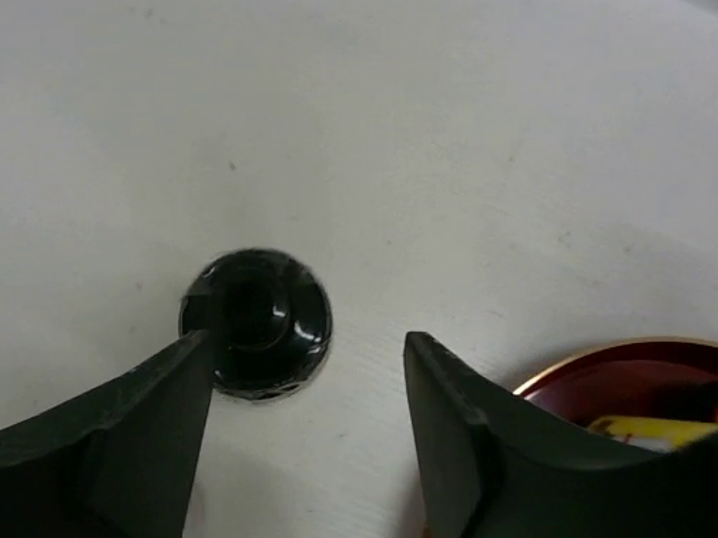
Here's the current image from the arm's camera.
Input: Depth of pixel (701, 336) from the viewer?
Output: 349 millimetres
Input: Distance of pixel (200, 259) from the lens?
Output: 315 millimetres
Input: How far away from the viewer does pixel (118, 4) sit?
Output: 348 millimetres
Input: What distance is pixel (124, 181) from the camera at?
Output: 320 millimetres
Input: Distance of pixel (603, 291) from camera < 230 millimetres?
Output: no
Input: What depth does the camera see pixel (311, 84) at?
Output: 353 millimetres
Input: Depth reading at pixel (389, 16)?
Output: 374 millimetres
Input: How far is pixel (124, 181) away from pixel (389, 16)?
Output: 204 millimetres
